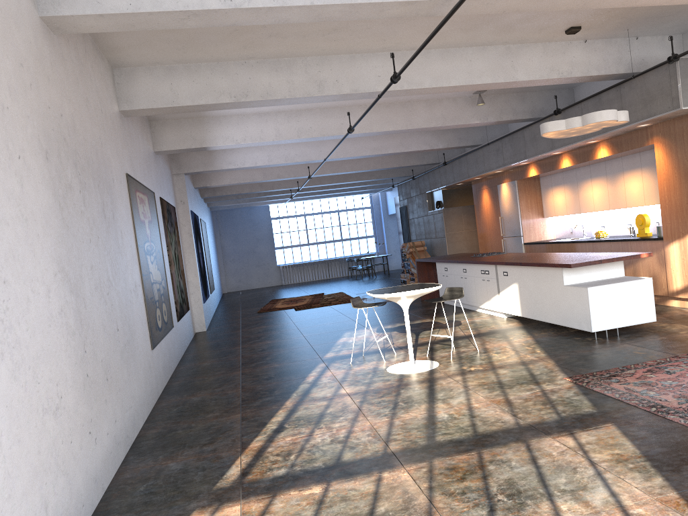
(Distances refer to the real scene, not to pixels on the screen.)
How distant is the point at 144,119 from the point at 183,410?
5058 millimetres

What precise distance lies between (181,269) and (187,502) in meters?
8.44

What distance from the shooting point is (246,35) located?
6.55 m

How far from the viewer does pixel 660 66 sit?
7765 millimetres

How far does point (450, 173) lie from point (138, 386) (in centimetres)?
1129

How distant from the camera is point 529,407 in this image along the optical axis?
5024 mm

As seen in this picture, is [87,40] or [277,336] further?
[277,336]

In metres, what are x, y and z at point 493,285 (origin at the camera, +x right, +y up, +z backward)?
(2.07, -0.25, -9.92)

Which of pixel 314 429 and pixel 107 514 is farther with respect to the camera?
pixel 314 429

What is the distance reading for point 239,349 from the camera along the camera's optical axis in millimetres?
10039

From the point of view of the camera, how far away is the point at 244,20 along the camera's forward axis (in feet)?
15.9

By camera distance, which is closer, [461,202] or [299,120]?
[299,120]

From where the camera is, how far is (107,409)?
185 inches

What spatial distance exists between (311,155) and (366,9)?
337 inches

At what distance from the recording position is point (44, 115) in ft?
13.5

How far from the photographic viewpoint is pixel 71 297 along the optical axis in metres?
4.15

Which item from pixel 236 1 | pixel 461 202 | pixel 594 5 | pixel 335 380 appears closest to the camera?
pixel 236 1

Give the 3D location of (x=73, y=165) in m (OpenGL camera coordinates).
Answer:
(-2.33, 0.83, -4.68)

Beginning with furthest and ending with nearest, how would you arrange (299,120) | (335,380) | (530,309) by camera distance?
(299,120) → (530,309) → (335,380)

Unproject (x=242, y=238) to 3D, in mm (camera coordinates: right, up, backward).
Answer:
(-5540, 1431, -25923)

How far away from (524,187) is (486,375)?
7.85 meters

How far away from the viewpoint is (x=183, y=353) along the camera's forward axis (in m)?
10.3

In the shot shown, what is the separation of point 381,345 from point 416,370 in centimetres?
189
